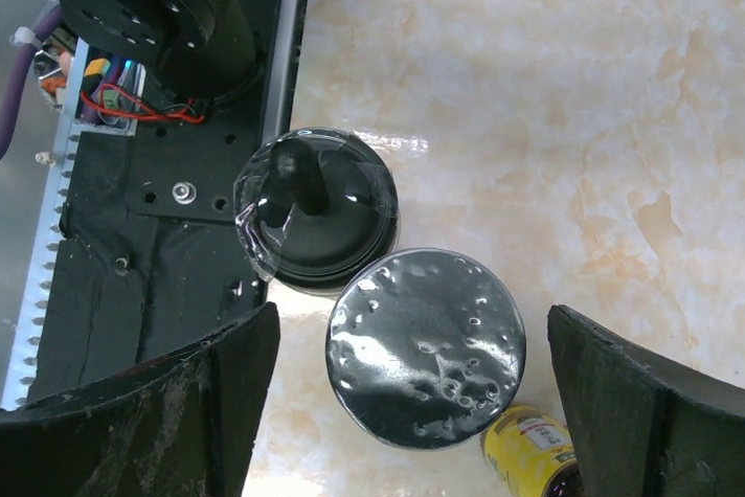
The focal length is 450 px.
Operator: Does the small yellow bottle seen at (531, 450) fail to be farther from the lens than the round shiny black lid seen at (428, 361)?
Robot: no
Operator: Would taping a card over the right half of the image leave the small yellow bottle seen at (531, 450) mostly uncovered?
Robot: no
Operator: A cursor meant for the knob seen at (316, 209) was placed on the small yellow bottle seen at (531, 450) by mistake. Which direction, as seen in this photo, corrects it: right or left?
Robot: left
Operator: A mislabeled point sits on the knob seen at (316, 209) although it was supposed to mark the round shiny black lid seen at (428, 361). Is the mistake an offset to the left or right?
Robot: left
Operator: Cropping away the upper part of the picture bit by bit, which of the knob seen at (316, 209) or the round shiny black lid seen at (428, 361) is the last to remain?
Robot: the round shiny black lid
